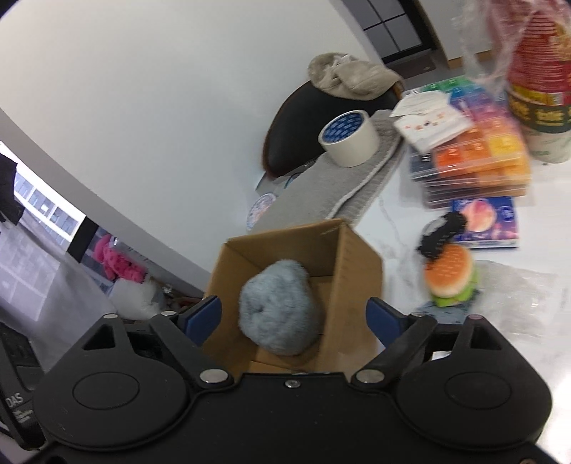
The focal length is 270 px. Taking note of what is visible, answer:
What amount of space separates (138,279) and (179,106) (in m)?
1.135

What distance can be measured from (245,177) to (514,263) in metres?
0.789

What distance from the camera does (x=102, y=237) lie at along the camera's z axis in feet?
4.696

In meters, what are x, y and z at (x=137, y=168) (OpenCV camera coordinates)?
(-0.385, -0.167, 0.565)

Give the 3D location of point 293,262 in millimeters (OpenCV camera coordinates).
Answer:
(1, 29, 283)

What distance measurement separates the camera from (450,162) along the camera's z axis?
0.737ft

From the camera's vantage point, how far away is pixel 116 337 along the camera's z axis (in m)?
0.066

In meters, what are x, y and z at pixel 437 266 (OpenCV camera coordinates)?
(0.127, 0.027, 0.208)

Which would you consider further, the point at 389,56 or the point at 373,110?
the point at 389,56

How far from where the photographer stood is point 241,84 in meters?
0.822

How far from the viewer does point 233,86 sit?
0.831 metres

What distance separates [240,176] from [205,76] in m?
0.381

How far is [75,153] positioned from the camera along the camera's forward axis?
0.433 m

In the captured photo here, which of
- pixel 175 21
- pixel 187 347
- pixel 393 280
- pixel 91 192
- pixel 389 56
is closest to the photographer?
pixel 187 347

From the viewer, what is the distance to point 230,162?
2.651 ft

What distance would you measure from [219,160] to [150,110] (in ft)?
0.887

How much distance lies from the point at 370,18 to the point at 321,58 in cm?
183.1

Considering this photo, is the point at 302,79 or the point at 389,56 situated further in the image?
the point at 389,56

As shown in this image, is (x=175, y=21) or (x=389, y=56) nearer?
(x=175, y=21)

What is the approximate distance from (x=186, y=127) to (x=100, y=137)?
0.266m

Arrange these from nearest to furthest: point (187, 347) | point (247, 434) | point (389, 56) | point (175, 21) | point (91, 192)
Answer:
point (247, 434) → point (187, 347) → point (91, 192) → point (175, 21) → point (389, 56)

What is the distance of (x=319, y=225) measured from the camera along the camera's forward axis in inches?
9.01

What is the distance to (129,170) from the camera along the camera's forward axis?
1.796 feet
